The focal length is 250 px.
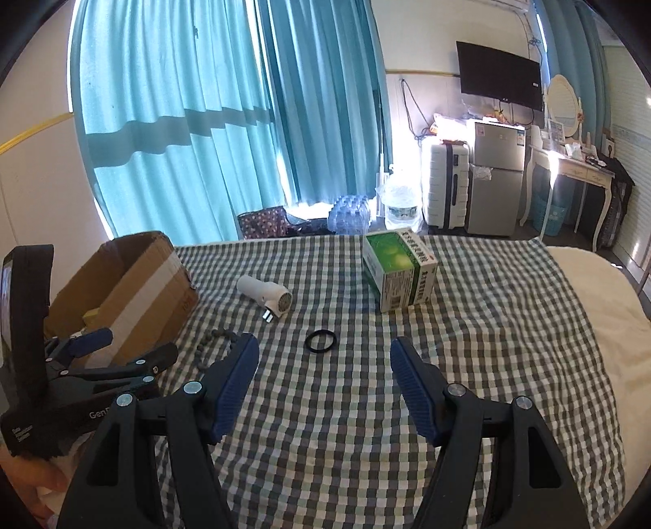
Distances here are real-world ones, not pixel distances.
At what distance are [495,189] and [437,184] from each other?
1.323ft

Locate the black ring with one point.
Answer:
(321, 341)

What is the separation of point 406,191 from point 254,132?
114.0 centimetres

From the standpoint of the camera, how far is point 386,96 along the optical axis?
143.8cm

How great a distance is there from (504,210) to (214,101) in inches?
76.41

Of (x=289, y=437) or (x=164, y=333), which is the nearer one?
(x=289, y=437)

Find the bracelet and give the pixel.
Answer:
(215,339)

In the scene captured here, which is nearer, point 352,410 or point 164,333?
point 352,410

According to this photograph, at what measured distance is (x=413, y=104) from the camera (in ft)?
4.660

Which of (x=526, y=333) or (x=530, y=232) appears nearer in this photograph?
(x=526, y=333)

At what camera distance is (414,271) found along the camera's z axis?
0.291 metres

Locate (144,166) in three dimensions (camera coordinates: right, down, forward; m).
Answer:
(-0.768, -0.451, 0.789)

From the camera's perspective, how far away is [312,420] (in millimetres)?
234

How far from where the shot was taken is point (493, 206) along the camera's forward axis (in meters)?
1.337

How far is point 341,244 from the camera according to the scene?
0.450m

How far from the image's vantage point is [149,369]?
126 millimetres

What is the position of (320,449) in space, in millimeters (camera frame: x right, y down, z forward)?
(-5, 175, 204)

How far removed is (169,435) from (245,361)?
49 mm

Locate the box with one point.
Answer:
(401, 268)

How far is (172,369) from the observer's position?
296 millimetres
